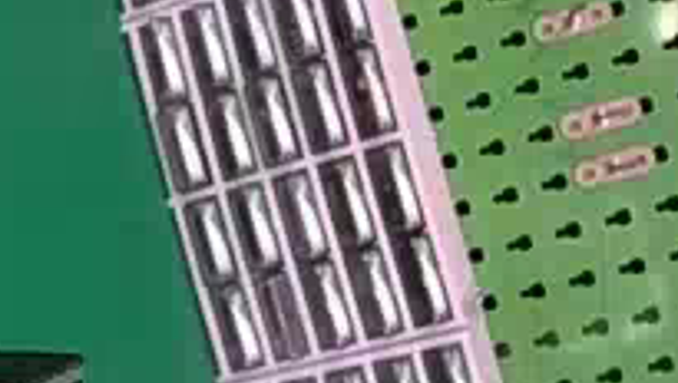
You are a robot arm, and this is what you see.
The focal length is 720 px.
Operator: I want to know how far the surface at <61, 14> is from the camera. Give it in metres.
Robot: Approx. 0.558 m.
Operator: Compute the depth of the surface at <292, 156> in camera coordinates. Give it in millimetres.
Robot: Approx. 606 mm.
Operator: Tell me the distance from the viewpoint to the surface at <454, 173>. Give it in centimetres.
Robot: Approx. 72.4 cm.
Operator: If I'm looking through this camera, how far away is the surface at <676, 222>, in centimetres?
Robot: Approx. 66.8 cm.
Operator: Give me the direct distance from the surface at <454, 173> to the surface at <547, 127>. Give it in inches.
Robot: Approx. 4.1 in.
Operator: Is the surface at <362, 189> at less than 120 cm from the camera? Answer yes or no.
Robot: Yes.
